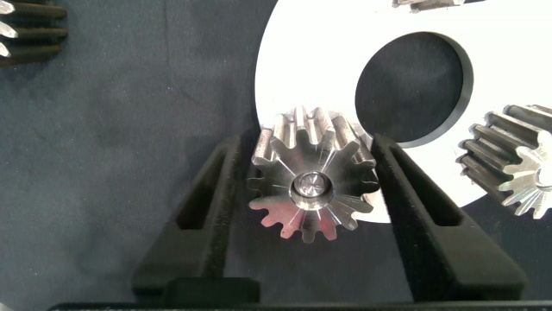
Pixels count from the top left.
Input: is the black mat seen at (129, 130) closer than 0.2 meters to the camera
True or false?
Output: True
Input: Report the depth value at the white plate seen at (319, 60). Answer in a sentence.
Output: The depth is 0.116 meters.
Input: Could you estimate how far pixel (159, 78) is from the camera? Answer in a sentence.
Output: Its depth is about 0.128 meters.
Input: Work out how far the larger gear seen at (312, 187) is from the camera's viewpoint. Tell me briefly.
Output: Approximately 0.107 meters.
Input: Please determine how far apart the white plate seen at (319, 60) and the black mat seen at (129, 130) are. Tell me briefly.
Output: Looks like 0.098 meters.
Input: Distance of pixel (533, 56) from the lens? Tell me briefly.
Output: Somewhere near 0.111 meters.
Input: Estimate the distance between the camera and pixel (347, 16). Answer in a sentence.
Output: The camera is 0.108 meters from pixel (347, 16).
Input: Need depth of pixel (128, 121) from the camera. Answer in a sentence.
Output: That's 0.137 meters.
